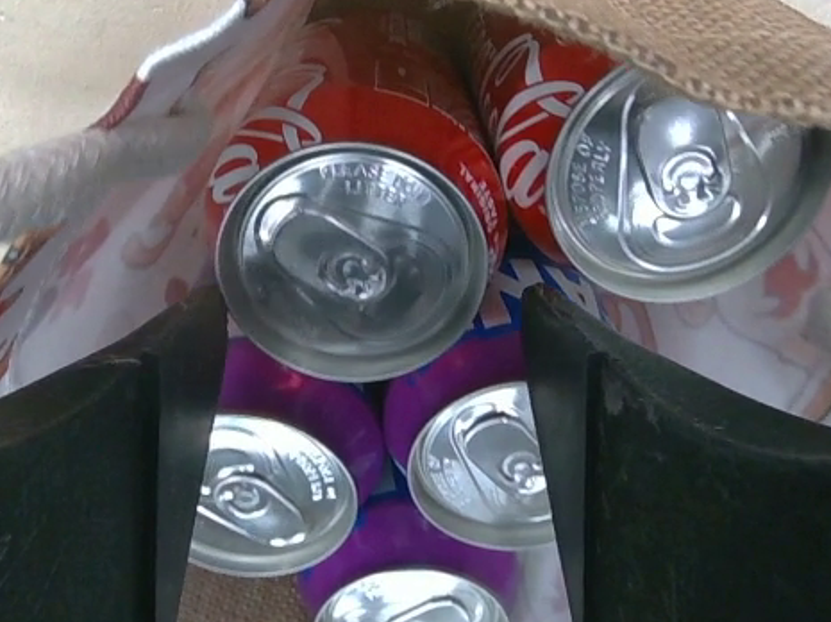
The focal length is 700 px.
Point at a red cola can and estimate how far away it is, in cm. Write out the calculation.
Position in the image: (360, 243)
Endpoints: (215, 234), (494, 164)
Size in the image = √((494 - 215)² + (234 - 164)²) = 288 px
Physical size ≈ 5.7 cm
Distance from the camera = focal length · physical size / size in the image = 700 · 5.7 / 288 = 13.9 cm
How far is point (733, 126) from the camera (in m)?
0.125
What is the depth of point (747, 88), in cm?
8.3
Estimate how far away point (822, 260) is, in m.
0.136
